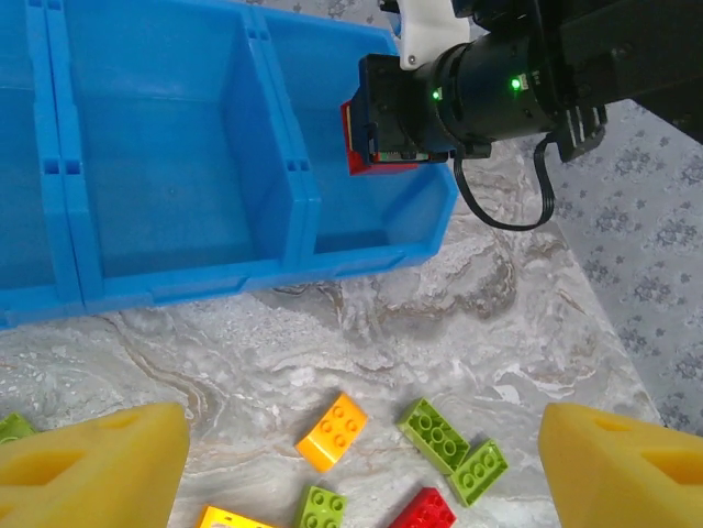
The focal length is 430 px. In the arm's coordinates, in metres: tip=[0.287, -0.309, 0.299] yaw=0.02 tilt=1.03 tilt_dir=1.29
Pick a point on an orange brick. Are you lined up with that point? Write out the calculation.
Orange brick: pixel (343, 422)
Spot straight below the gripper: (196, 480)
Error right in the picture ≈ 0.108 m
Error up in the picture ≈ 0.045 m
Picture right, in the arm's axes = (cos(yaw), sin(yaw)) = (cos(0.02), sin(0.02)) = (1.000, 0.020)
Picture up, in the arm's axes = (-sin(yaw), cos(yaw)) = (-0.020, 1.000)
Move = error right × picture right + error up × picture up = 0.108 × (1.000, 0.020) + 0.045 × (-0.020, 1.000) = (0.107, 0.047) m
Target = tip + move = (0.287, -0.309) + (0.107, 0.047) = (0.394, -0.262) m
Length of the move = √(0.107² + 0.047²) = 0.117 m
Lined up (within 0.02 m)? 0.117 ≥ 0.02, so no
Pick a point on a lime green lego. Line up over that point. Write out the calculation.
Lime green lego: pixel (321, 508)
Spot straight below the gripper: (196, 480)
Error right in the picture ≈ 0.092 m
Error up in the picture ≈ -0.018 m
Picture right, in the arm's axes = (cos(yaw), sin(yaw)) = (cos(0.02), sin(0.02)) = (1.000, 0.020)
Picture up, in the arm's axes = (-sin(yaw), cos(yaw)) = (-0.020, 1.000)
Move = error right × picture right + error up × picture up = 0.092 × (1.000, 0.020) + (-0.018) × (-0.020, 1.000) = (0.092, -0.016) m
Target = tip + move = (0.287, -0.309) + (0.092, -0.016) = (0.379, -0.325) m
Length of the move = √(0.092² + (-0.016)²) = 0.093 m
Lined up before moving (within 0.02 m)? 0.093 ≥ 0.02, so no
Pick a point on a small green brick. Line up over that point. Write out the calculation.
Small green brick: pixel (431, 433)
Spot straight below the gripper: (196, 480)
Error right in the picture ≈ 0.195 m
Error up in the picture ≈ 0.041 m
Picture right, in the arm's axes = (cos(yaw), sin(yaw)) = (cos(0.02), sin(0.02)) = (1.000, 0.020)
Picture up, in the arm's axes = (-sin(yaw), cos(yaw)) = (-0.020, 1.000)
Move = error right × picture right + error up × picture up = 0.195 × (1.000, 0.020) + 0.041 × (-0.020, 1.000) = (0.194, 0.045) m
Target = tip + move = (0.287, -0.309) + (0.194, 0.045) = (0.481, -0.264) m
Length of the move = √(0.194² + 0.045²) = 0.199 m
Lined up before moving (within 0.02 m)? 0.199 ≥ 0.02, so no
